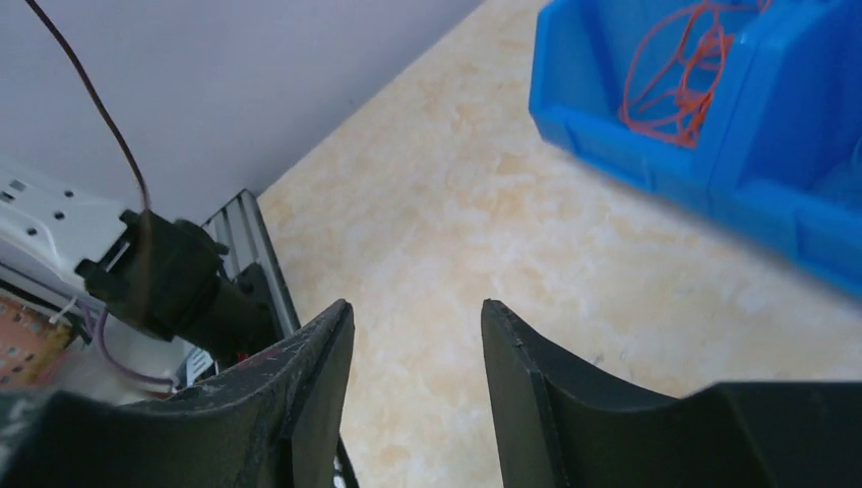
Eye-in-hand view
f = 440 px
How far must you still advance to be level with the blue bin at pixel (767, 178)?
8.5 cm
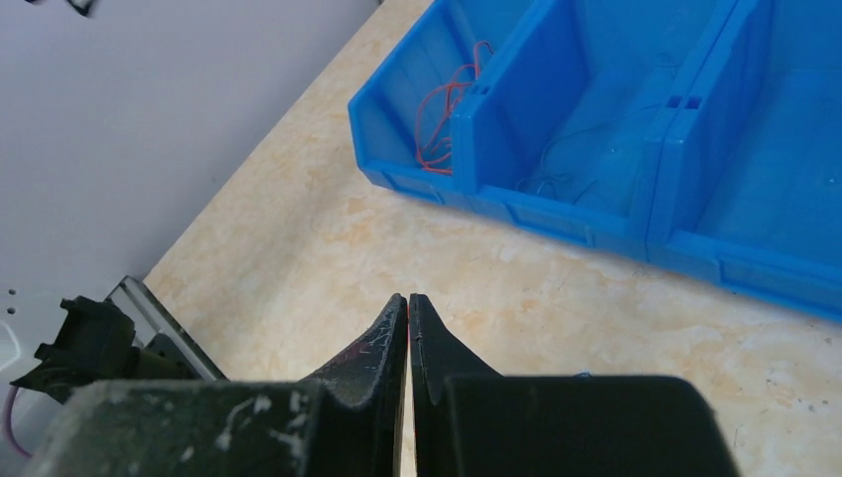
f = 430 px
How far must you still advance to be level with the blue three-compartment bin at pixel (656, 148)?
12.2 cm
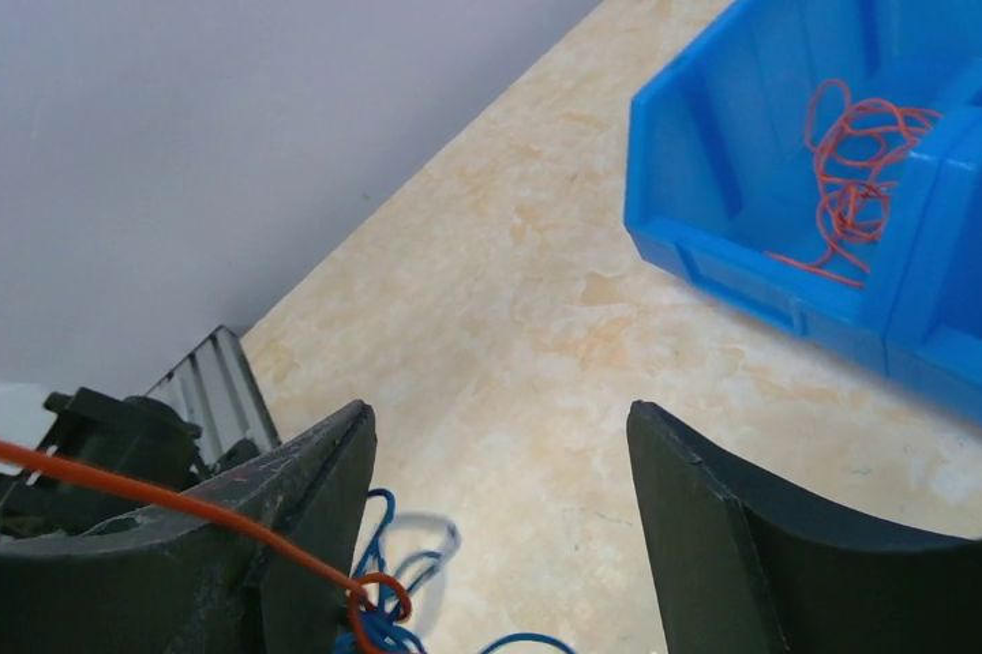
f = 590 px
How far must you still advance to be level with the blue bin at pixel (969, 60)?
26.5 cm
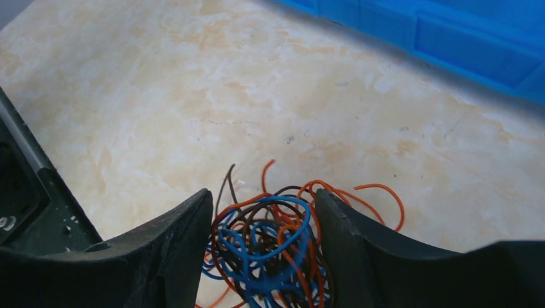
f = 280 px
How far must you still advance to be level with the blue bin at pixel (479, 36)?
7.1 cm
